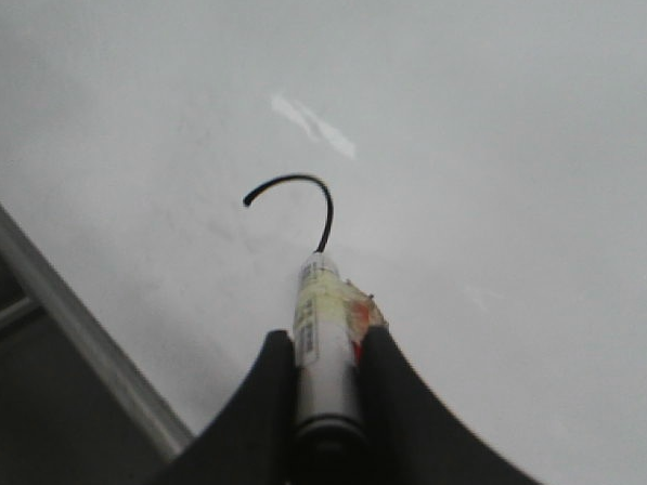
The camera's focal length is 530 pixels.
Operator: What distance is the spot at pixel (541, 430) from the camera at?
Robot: About 17.8 cm.
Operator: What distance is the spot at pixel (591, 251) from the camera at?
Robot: About 17.2 cm.
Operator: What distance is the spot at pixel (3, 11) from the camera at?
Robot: About 33.7 cm.
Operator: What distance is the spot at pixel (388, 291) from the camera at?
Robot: About 20.4 cm.
